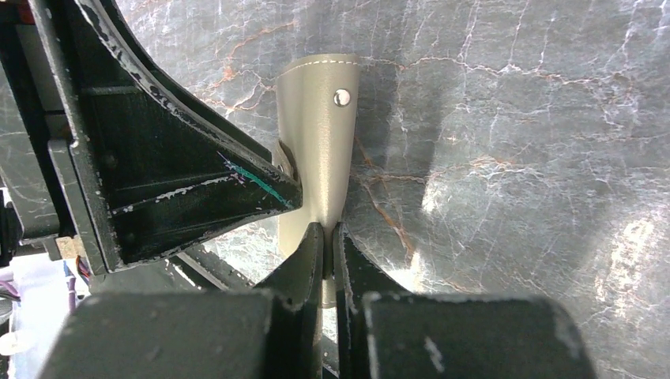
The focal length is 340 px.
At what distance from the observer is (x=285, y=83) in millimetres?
149

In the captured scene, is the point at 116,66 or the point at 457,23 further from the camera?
the point at 457,23

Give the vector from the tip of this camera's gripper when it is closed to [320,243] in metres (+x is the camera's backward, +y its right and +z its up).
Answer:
(0.033, -0.003, -0.001)

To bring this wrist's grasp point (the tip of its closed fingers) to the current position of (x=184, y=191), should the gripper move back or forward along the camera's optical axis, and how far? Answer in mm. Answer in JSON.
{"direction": "back", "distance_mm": 18}

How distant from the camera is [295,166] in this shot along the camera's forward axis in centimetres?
15.8

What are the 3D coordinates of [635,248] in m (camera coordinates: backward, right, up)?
(-0.118, 0.106, -0.020)

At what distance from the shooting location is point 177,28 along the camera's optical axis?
28.7cm

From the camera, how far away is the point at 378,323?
33 millimetres

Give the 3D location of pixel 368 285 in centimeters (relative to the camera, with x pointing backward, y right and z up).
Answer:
(-8.1, 0.8, -2.2)

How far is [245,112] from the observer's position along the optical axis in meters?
0.238

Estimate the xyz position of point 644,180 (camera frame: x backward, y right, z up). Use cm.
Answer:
(-11.7, 10.7, 0.4)

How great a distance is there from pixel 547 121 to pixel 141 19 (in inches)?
14.14

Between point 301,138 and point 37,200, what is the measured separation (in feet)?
0.306

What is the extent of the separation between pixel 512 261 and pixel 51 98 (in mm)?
180

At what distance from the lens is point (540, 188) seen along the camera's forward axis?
13.5cm

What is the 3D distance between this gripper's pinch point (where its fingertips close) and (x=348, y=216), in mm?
41

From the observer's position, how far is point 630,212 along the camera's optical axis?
0.391 feet

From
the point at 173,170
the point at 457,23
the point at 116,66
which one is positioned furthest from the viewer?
the point at 457,23

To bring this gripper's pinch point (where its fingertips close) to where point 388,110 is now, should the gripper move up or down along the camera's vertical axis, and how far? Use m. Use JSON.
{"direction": "up", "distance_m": 0.058}

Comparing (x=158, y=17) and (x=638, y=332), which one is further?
(x=158, y=17)

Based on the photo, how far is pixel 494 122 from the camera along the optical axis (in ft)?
0.473

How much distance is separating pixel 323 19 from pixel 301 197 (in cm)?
10.9

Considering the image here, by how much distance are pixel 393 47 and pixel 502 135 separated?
0.070 metres

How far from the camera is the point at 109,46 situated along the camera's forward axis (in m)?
0.099

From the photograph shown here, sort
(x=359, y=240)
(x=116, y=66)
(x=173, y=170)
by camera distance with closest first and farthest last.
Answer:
(x=116, y=66) < (x=173, y=170) < (x=359, y=240)

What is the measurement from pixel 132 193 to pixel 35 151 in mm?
30
